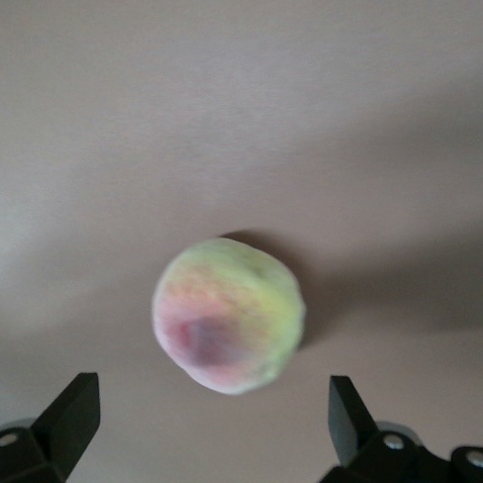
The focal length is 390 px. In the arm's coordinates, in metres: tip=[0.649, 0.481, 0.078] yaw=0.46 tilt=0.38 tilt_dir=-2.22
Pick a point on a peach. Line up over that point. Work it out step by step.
Peach: at (227, 303)
Going straight down, the gripper lands at: (230, 363)
Gap right in the image: about -0.003 m
Gap up in the image: about 0.027 m
Image right, in the arm's axes = (cos(yaw), sin(yaw)) = (cos(0.46), sin(0.46)) = (0.896, 0.444)
Image up, in the arm's axes = (-sin(yaw), cos(yaw)) = (-0.444, 0.896)
Move = gap right * image right + gap up * image up = -0.003 * (0.896, 0.444) + 0.027 * (-0.444, 0.896) = (-0.015, 0.023) m
New position = tip + move = (0.649, 0.481) + (-0.015, 0.023) = (0.634, 0.504) m
Length of the move = sqrt((-0.015)^2 + 0.023^2) = 0.027 m
Lined up before moving (within 0.02 m)? 0.027 >= 0.02, so no
